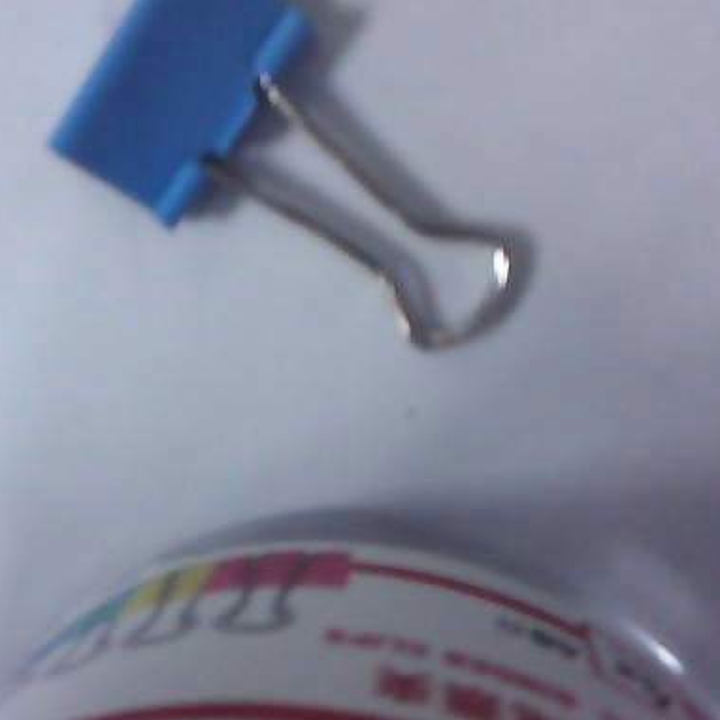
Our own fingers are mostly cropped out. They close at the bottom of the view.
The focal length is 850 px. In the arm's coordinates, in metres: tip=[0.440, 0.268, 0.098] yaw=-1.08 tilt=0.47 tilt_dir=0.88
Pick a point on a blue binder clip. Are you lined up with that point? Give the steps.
Blue binder clip: pixel (196, 55)
Where the gripper would land: (210, 653)
Offset right in the picture ≈ 0.001 m
Offset up in the picture ≈ 0.068 m
Picture right, in the arm's axes = (cos(yaw), sin(yaw)) = (cos(-1.08), sin(-1.08)) = (0.471, -0.882)
Picture up, in the arm's axes = (-sin(yaw), cos(yaw)) = (0.882, 0.471)
Move = offset right * picture right + offset up * picture up = 0.001 * (0.471, -0.882) + 0.068 * (0.882, 0.471) = (0.060, 0.031) m
New position = tip + move = (0.440, 0.268) + (0.060, 0.031) = (0.500, 0.299) m
Length of the move = sqrt(0.060^2 + 0.031^2) = 0.068 m
Lined up (within 0.02 m)? 0.068 >= 0.02, so no
